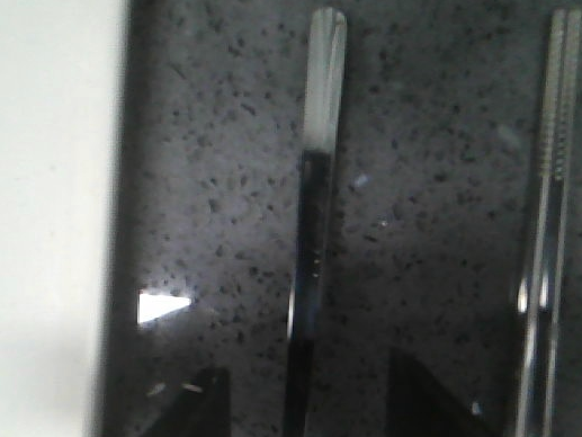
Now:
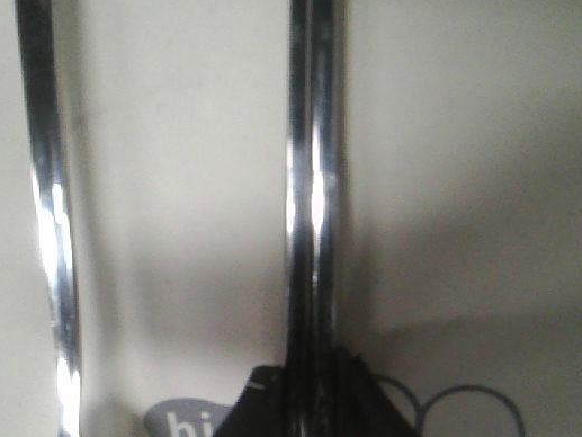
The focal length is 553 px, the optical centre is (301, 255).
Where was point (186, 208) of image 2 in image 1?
out of view
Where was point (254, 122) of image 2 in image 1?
out of view
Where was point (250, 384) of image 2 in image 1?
on the gripper
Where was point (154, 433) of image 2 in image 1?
out of view
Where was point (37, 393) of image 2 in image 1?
out of view
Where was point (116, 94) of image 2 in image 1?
out of view
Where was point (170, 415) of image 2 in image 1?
out of view
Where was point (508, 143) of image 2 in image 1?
out of view
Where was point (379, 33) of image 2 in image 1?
out of view
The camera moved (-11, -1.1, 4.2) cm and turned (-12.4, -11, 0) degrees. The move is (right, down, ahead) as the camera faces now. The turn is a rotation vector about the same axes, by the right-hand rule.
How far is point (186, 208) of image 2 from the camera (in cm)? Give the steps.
Same point in image 1: out of view, so can't triangulate
Estimated depth ≈ 11.8 cm
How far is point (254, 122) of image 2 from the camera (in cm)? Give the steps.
Same point in image 1: out of view, so can't triangulate
Estimated depth ≈ 10.9 cm
